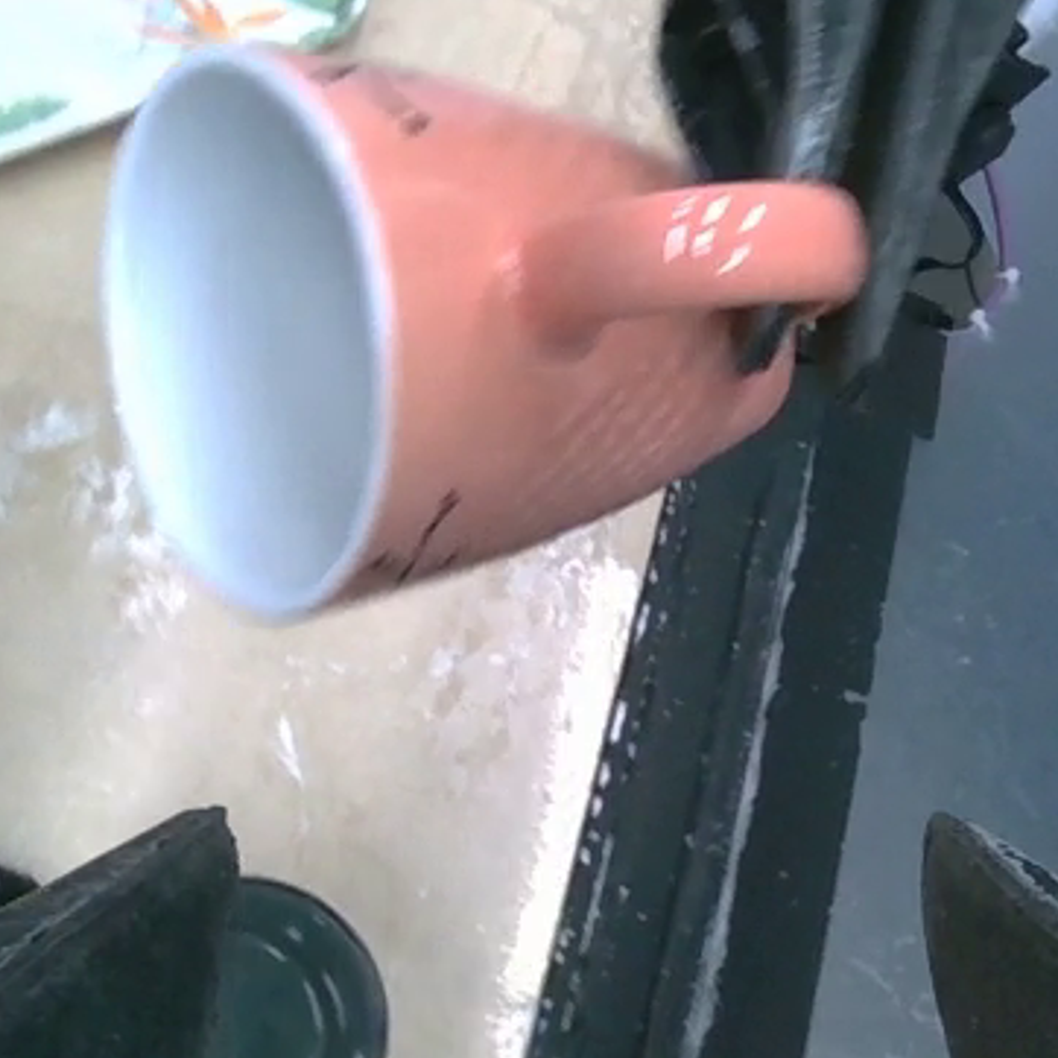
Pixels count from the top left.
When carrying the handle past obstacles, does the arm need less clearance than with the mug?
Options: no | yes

yes

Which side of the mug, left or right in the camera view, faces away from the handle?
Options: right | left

left

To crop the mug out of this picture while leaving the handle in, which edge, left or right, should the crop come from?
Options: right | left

left

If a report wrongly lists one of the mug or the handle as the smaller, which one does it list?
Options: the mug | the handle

the mug

